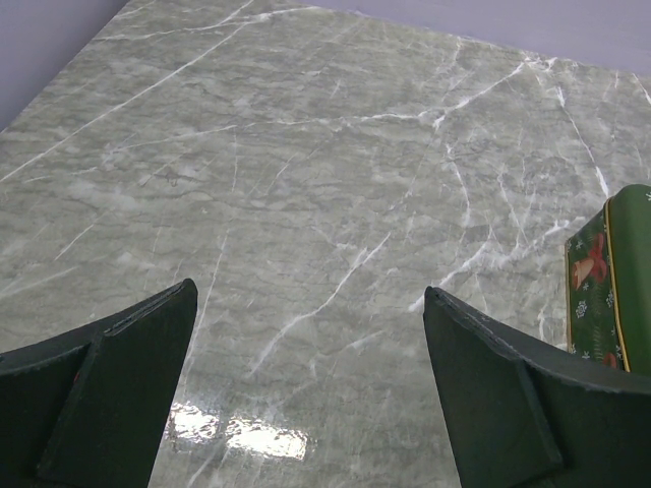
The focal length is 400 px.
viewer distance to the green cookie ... Not in frame.
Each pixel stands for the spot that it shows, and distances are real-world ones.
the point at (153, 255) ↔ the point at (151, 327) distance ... 15 cm.
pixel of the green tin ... (608, 295)
